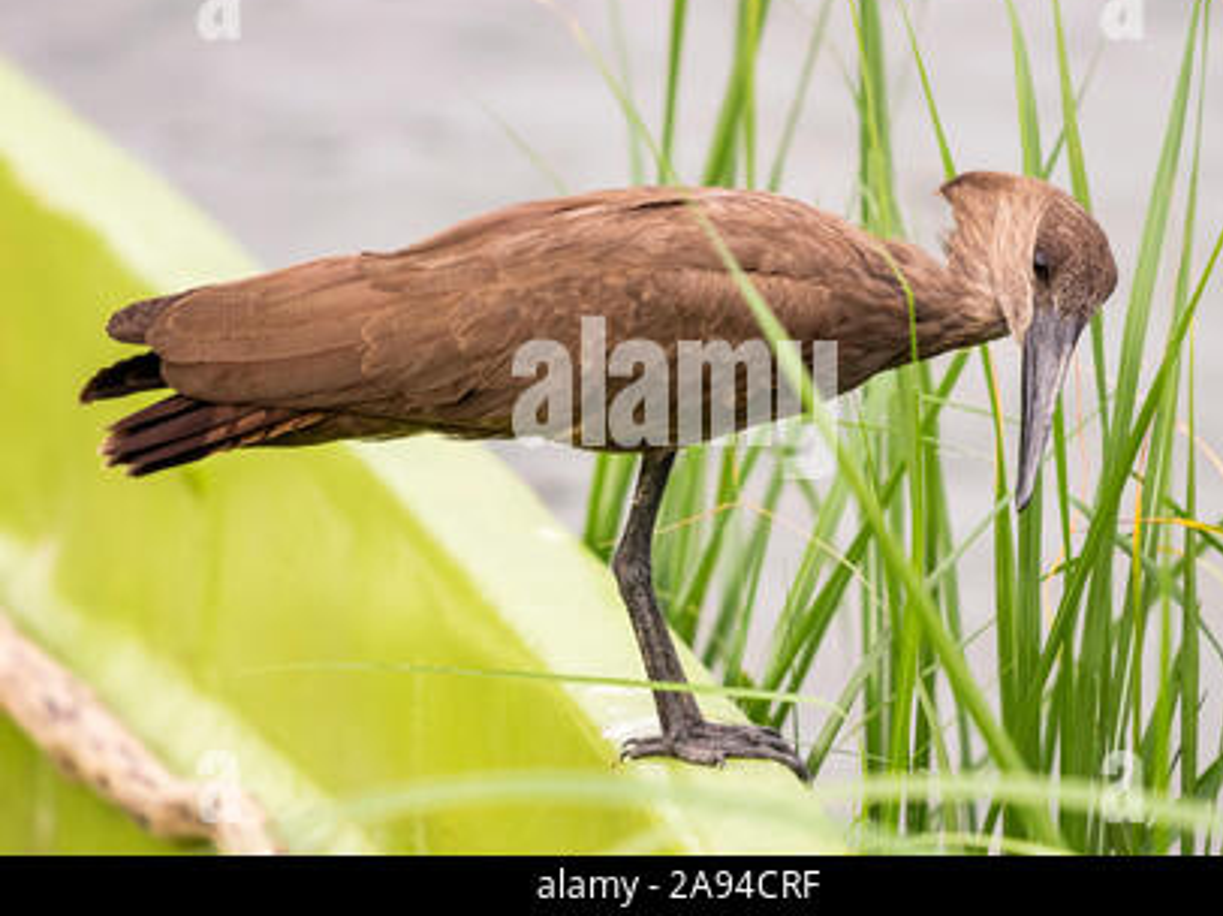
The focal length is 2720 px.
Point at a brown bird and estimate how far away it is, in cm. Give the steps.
Location: (652, 299)
Opposite edges: (82, 399), (1104, 299)
Span in pixels = √((1104 − 82)² + (399 − 299)²) = 1027 px
Real span ≈ 48.0 cm
Depth = focal length × real span ÷ span in pixels = 2720 × 48.0 ÷ 1027 = 127.1 cm
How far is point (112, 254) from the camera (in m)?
1.540
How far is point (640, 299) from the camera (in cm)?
127.1
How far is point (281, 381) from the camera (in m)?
1.237
